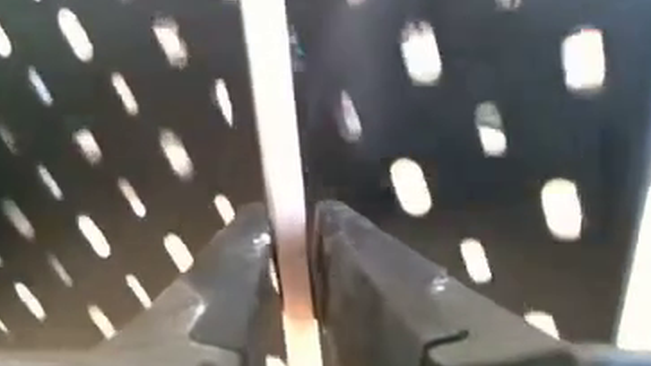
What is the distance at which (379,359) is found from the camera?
0.08 metres

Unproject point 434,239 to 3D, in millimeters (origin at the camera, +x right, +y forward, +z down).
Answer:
(19, 112, 10)

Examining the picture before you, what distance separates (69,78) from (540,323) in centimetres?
10.8

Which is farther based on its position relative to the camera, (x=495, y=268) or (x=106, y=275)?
(x=106, y=275)

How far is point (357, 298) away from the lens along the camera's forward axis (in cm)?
8.7

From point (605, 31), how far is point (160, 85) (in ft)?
0.26

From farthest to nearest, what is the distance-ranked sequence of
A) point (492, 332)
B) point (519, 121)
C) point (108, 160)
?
point (108, 160), point (519, 121), point (492, 332)

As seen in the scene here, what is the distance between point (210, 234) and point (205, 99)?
1.22 inches

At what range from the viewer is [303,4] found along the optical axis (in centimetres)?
9.7

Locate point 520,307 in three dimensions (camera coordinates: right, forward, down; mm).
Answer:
(35, 114, 22)

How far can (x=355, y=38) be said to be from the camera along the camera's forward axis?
98mm

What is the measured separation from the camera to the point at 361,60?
0.328 feet

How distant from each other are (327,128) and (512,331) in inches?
1.99

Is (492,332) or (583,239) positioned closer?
(492,332)

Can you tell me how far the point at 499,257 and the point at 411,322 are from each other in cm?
4.6

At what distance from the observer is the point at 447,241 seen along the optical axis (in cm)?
11.1

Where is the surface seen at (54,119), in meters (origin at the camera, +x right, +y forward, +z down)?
(-0.064, 0.128, -0.015)

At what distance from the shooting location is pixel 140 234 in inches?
5.28

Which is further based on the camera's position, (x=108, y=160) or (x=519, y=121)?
(x=108, y=160)

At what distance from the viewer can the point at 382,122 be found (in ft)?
0.34

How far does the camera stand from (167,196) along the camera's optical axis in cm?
12.7

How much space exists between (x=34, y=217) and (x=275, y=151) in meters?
0.09

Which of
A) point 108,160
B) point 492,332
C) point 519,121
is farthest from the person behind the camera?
point 108,160
